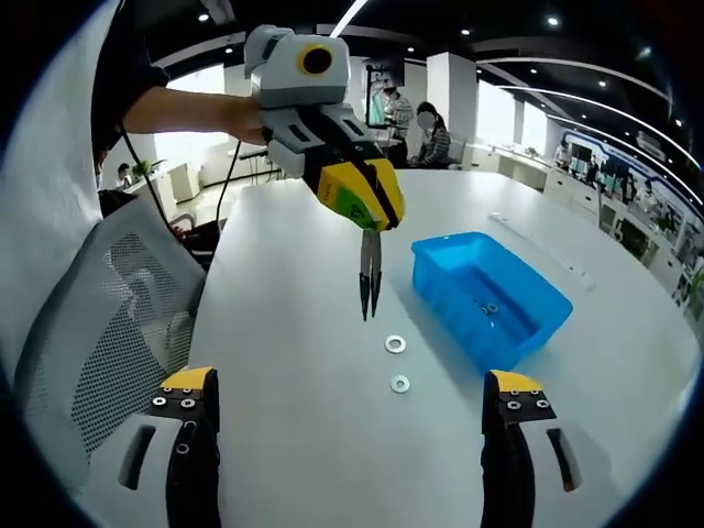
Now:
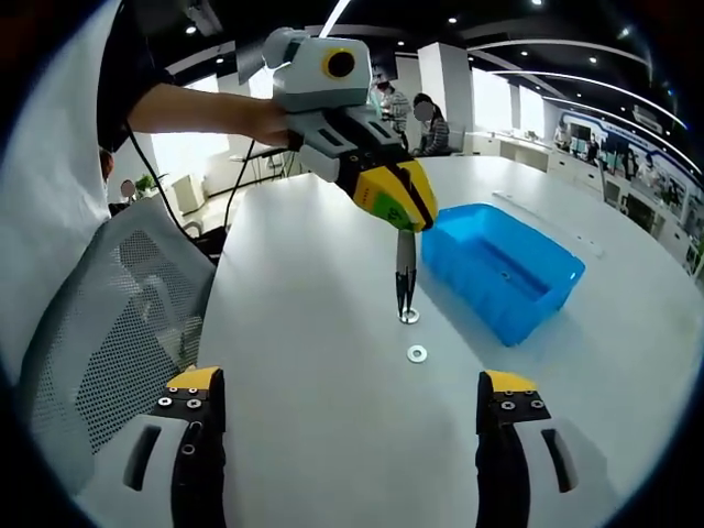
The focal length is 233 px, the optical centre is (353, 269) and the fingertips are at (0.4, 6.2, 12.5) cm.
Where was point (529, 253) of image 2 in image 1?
[519, 288]
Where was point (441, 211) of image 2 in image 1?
[436, 238]
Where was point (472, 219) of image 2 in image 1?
[467, 248]
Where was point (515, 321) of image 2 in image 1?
[499, 357]
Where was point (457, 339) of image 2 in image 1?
[441, 373]
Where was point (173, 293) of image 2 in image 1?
[163, 297]
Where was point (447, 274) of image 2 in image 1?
[437, 304]
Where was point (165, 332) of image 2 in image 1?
[154, 337]
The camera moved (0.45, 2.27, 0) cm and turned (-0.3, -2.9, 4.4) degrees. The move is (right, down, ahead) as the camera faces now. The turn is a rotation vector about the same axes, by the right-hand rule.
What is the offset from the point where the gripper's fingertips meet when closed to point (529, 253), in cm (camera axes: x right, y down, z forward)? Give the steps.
Match in image 1: (519, 288)
Lens distortion: too large to triangulate
Estimated depth ≈ 21.5 cm
Right of the camera ≈ 20.7 cm
Down from the camera ≈ -1.9 cm
From the fingertips = (right, down, depth) - fingertips = (20.7, -1.9, 21.5) - (0.4, 6.2, 12.5) = (20.3, -8.1, 9.0) cm
Would the fingertips close on that exact spot? no
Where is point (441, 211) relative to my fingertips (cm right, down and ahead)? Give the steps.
Match in image 1: (436, 238)
Lens distortion: too large to triangulate
Estimated depth ≈ 25.2 cm
Right of the camera ≈ 10.3 cm
Down from the camera ≈ -6.7 cm
From the fingertips = (right, down, depth) - fingertips = (10.3, -6.7, 25.2) - (0.4, 6.2, 12.5) = (9.9, -12.9, 12.7) cm
Would the fingertips close on that exact spot? no
